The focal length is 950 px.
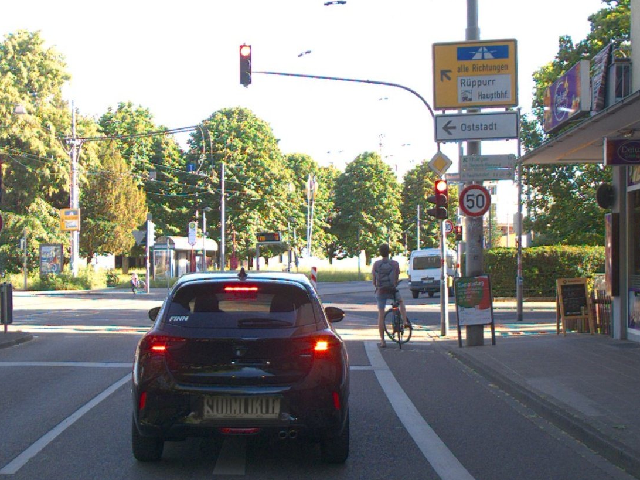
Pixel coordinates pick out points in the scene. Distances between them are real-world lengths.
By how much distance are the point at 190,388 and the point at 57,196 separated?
199 ft

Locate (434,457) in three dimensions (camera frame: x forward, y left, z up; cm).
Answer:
(771, -93, -169)

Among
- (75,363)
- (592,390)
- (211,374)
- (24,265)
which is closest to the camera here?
(211,374)

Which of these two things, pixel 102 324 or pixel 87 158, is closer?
pixel 102 324

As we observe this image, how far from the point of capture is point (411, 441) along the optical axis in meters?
8.35

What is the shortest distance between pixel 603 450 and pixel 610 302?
436 inches

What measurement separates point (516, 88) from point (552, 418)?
363 inches

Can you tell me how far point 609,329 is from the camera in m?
18.8

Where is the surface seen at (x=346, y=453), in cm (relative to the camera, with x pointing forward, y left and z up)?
(697, -19, -151)

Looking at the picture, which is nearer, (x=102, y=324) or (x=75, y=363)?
(x=75, y=363)

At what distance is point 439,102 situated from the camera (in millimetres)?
17768

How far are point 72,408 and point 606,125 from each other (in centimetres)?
852

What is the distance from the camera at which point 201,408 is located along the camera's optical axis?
6.50 m

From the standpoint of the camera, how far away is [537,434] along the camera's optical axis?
8.73 metres

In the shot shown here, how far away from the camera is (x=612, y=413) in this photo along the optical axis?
29.7ft

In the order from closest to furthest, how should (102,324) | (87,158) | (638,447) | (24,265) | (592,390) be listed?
(638,447) < (592,390) < (102,324) < (24,265) < (87,158)

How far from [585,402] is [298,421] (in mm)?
4007

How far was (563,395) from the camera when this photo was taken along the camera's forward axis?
1022 cm

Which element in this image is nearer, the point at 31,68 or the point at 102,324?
the point at 102,324

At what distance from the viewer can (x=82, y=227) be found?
5409 centimetres

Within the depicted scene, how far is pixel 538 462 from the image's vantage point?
753cm

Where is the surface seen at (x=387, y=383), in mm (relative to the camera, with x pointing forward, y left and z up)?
(12231, -861, -1770)

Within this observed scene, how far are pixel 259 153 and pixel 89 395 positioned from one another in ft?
212
